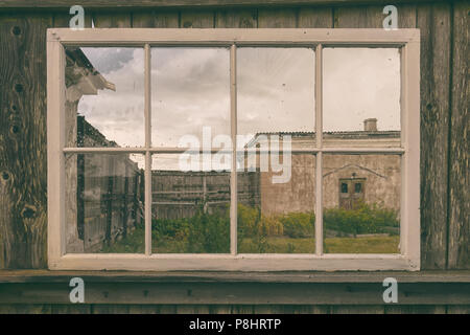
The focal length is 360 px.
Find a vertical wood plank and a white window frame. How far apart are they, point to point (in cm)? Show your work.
Vertical wood plank: at (236, 19), depth ≈ 118.1 cm
White window frame: at (235, 41), depth ≈ 117.1 cm
Offset across the image ≈ 7.6 cm
Depth offset = 118.1 − 117.1 = 1.0 cm
Total distance = √(offset across the image² + depth offset²) = √(7.6² + 1.0²) = 7.7 cm
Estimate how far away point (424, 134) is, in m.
1.168
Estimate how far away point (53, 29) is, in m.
1.173
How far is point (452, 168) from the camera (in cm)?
116.8
